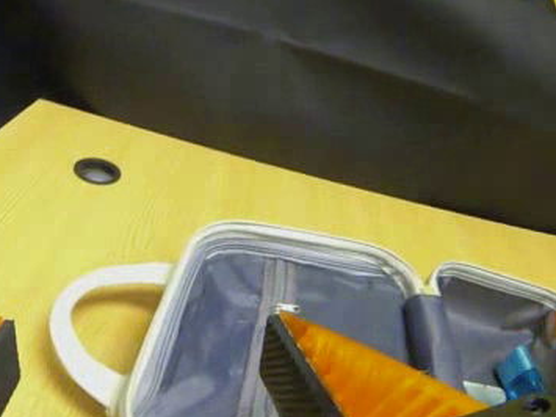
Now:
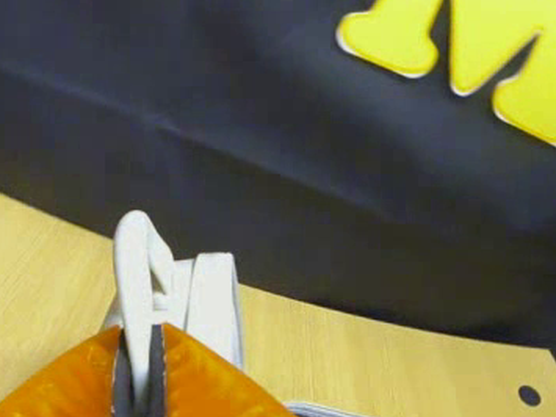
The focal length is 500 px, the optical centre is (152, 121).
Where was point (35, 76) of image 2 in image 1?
[161, 7]
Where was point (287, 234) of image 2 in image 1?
[397, 132]
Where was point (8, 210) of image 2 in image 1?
[141, 136]
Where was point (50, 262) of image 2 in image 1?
[195, 173]
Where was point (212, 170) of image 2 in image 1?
[330, 77]
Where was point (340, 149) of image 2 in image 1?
[436, 49]
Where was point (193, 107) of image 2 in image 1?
[308, 21]
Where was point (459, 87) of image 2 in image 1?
out of view
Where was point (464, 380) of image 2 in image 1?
out of view
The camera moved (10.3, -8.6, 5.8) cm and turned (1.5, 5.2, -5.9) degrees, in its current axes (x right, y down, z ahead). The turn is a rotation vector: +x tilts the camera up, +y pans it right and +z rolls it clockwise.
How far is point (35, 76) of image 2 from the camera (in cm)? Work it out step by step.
In image 1: (161, 7)
Lens distortion: too large to triangulate
Depth ≈ 54.7 cm
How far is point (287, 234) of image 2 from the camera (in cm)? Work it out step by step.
In image 1: (397, 132)
Lens distortion: too large to triangulate
Depth ≈ 57.2 cm
